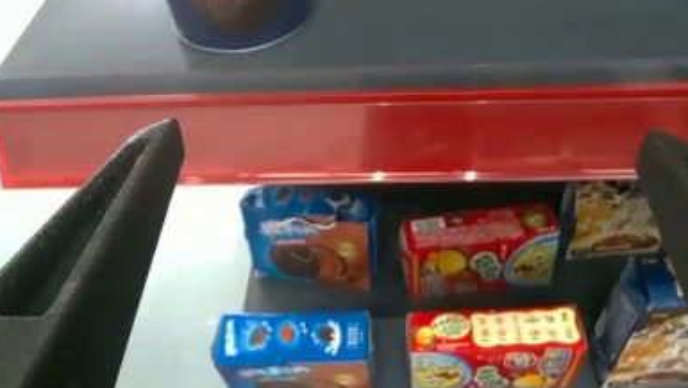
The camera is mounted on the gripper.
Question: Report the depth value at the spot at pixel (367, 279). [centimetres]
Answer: 57.5 centimetres

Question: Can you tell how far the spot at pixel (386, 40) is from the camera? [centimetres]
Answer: 24.9 centimetres

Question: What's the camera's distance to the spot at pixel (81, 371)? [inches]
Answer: 3.4 inches

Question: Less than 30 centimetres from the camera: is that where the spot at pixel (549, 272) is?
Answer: no

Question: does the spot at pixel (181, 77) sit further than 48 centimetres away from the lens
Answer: no

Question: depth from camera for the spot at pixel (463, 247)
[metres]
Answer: 0.517 metres

